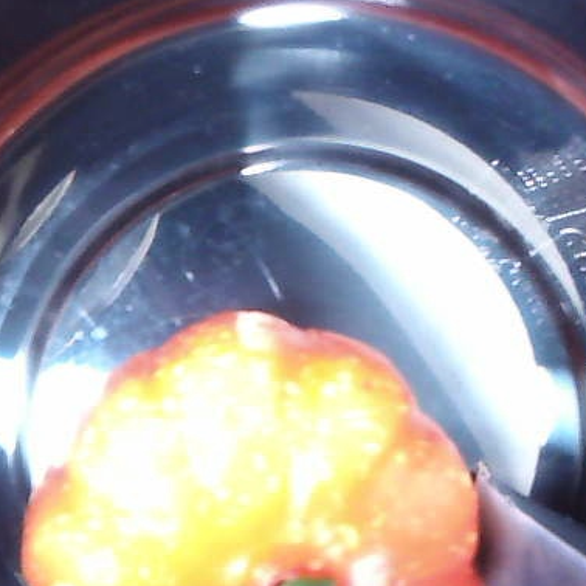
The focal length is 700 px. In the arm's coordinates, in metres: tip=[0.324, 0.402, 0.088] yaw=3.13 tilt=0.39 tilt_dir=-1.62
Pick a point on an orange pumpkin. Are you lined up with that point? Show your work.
Orange pumpkin: pixel (245, 512)
Spot straight below the gripper: (224, 489)
Error right in the picture: about 0.002 m
Error up in the picture: about 0.003 m
Picture right, in the arm's axes = (cos(yaw), sin(yaw)) = (cos(3.13), sin(3.13)) = (-1.000, 0.012)
Picture up, in the arm's axes = (-sin(yaw), cos(yaw)) = (-0.012, -1.000)
Move = error right * picture right + error up * picture up = 0.002 * (-1.000, 0.012) + 0.003 * (-0.012, -1.000) = (-0.002, -0.003) m
Goal = tip + move = (0.324, 0.402) + (-0.002, -0.003) = (0.322, 0.399) m
Length of the move = sqrt((-0.002)^2 + (-0.003)^2) = 0.004 m
Lined up (within 0.02 m)? 0.004 < 0.02, so yes
